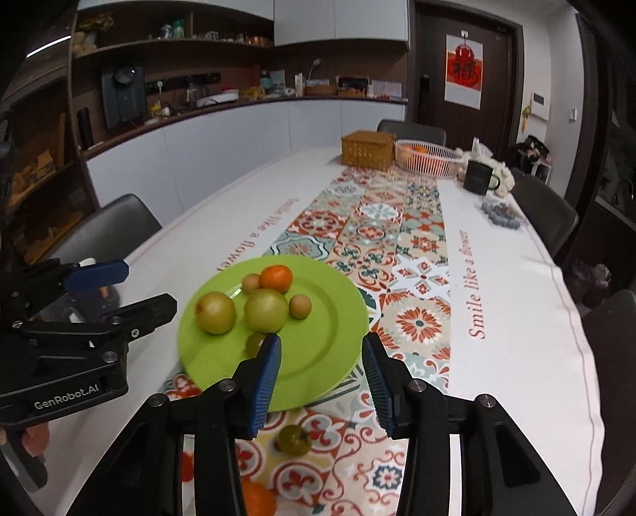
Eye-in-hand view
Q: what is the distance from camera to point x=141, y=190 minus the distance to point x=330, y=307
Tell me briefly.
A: Depth difference is 0.497 meters.
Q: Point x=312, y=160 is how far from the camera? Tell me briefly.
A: About 0.817 meters from the camera.
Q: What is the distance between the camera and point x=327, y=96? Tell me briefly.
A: Roughly 1.505 meters from the viewpoint.
